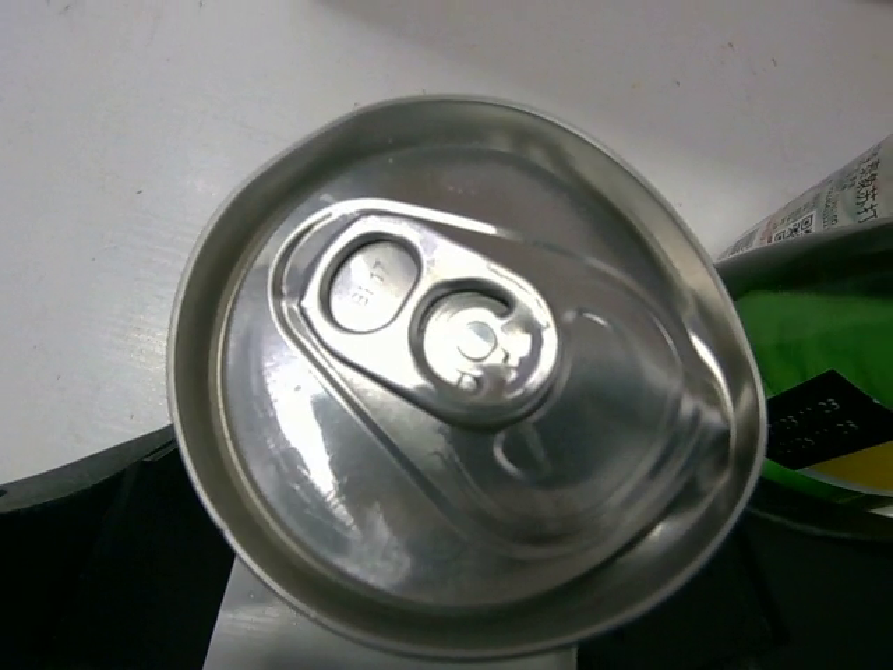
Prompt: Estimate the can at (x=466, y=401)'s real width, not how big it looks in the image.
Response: 8.2 cm.

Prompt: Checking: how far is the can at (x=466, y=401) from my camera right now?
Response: 7.6 cm.

